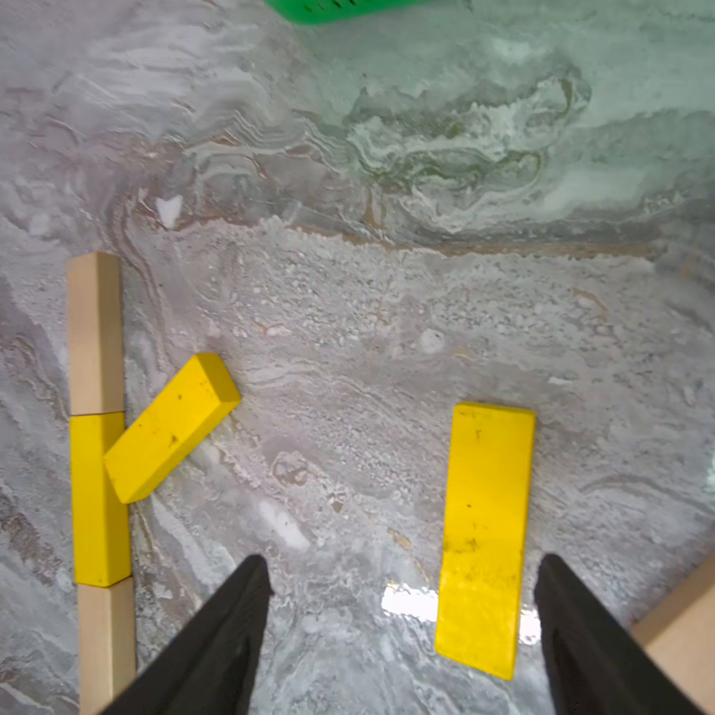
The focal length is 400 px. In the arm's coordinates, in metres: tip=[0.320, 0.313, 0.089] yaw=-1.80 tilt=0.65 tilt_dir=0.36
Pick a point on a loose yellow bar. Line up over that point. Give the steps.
Loose yellow bar: at (484, 531)
Spot straight below the gripper: (463, 504)
Error right in the image ≈ 0.007 m
Error up in the image ≈ -0.009 m
Image right, in the arm's axes = (cos(yaw), sin(yaw)) = (cos(-1.80), sin(-1.80)) = (-0.227, -0.974)
Image up, in the arm's axes = (-sin(yaw), cos(yaw)) = (0.974, -0.227)
Move = error right × image right + error up × image up = 0.007 × (-0.227, -0.974) + (-0.009) × (0.974, -0.227) = (-0.010, -0.005) m
New position = tip + move = (0.320, 0.313) + (-0.010, -0.005) = (0.310, 0.308) m
Distance to move = √((-0.010)² + (-0.005)²) = 0.011 m
Already lined up (within 0.02 m)? 0.011 < 0.02, so yes
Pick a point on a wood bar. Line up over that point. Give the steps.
Wood bar: at (94, 335)
Spot straight below the gripper: (463, 504)
Error right in the image ≈ -0.218 m
Error up in the image ≈ 0.067 m
Image right, in the arm's axes = (cos(yaw), sin(yaw)) = (cos(-1.80), sin(-1.80)) = (-0.227, -0.974)
Image up, in the arm's axes = (-sin(yaw), cos(yaw)) = (0.974, -0.227)
Move = error right × image right + error up × image up = -0.218 × (-0.227, -0.974) + 0.067 × (0.974, -0.227) = (0.115, 0.197) m
New position = tip + move = (0.320, 0.313) + (0.115, 0.197) = (0.435, 0.510) m
Distance to move = √(0.115² + 0.197²) = 0.228 m
Already lined up (within 0.02 m)? 0.228 ≥ 0.02, so no
